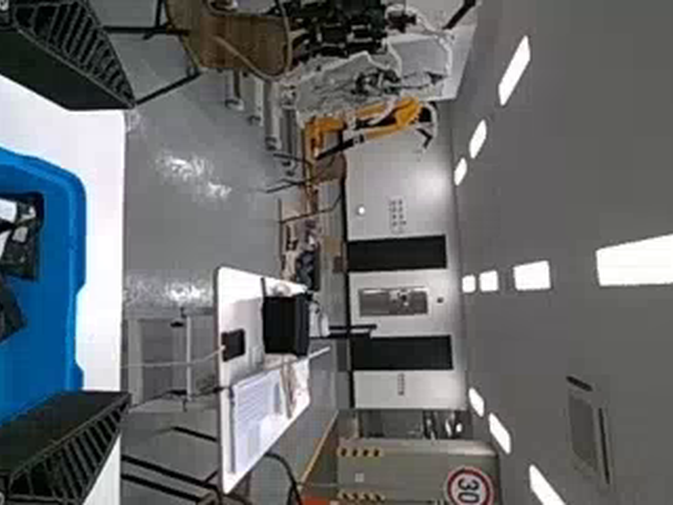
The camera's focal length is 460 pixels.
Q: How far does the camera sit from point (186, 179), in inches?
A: 111.9 in
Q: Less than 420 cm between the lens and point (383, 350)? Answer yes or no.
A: no
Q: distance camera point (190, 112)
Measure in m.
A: 3.002 m
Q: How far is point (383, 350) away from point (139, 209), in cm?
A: 675.9 cm
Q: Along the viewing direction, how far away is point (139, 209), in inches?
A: 89.8 in
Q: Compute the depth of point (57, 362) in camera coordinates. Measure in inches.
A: 17.5 in
